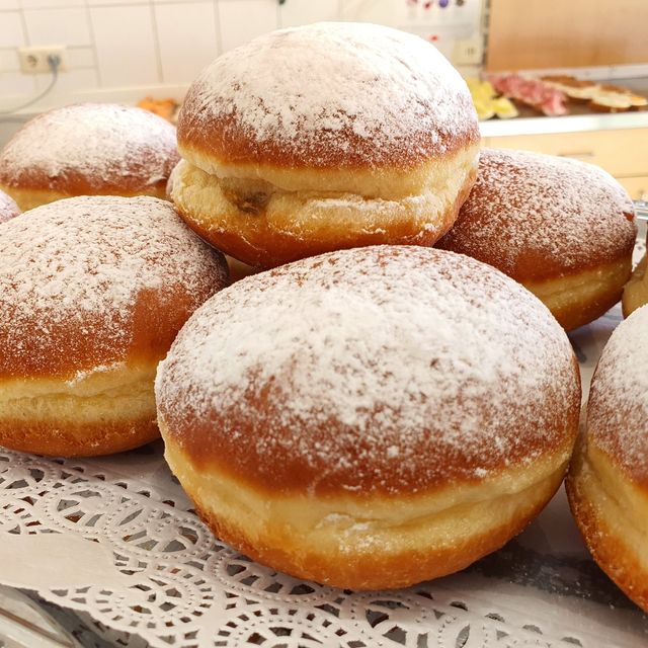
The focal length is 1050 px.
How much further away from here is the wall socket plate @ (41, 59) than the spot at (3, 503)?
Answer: 1.71m
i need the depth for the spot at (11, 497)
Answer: 1.38m
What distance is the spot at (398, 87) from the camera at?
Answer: 1.39m
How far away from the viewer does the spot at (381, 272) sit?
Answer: 1.31m
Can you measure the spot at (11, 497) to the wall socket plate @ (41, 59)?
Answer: 2.02m
